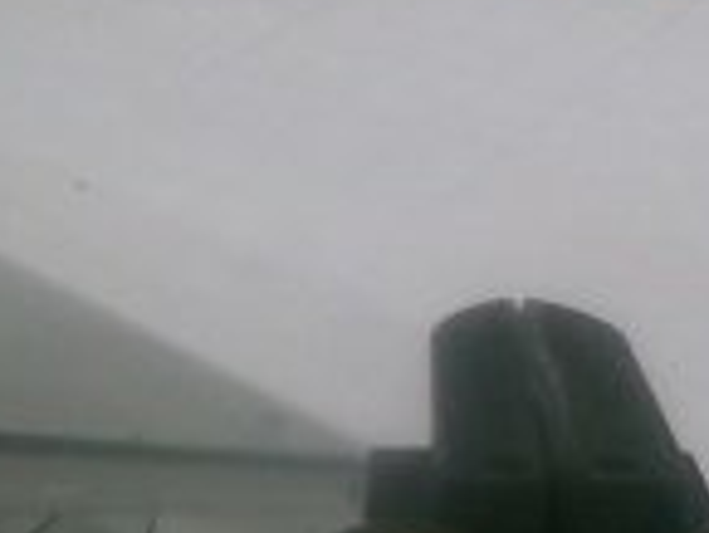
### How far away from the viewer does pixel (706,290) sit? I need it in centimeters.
About 24.7 cm.

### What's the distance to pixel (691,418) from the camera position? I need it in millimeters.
Pixel (691,418) sits about 213 mm away.

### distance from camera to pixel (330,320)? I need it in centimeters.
Depth: 25.4 cm.

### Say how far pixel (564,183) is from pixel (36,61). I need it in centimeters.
The distance is about 20.6 cm.

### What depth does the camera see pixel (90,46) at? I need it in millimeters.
Roughly 404 mm from the viewpoint.

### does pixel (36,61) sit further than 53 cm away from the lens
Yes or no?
No.

